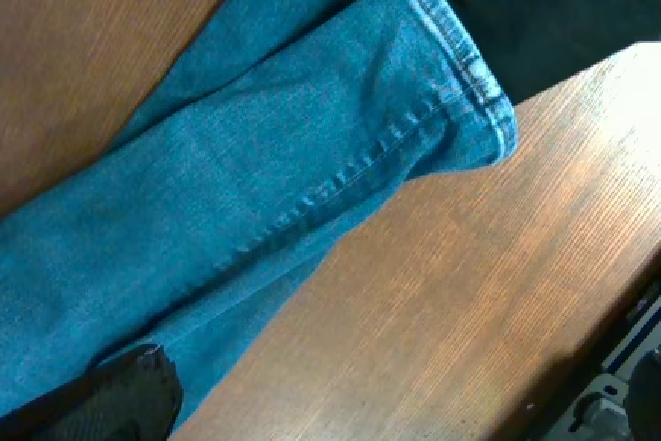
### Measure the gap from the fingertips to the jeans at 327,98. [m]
approx. 0.222 m

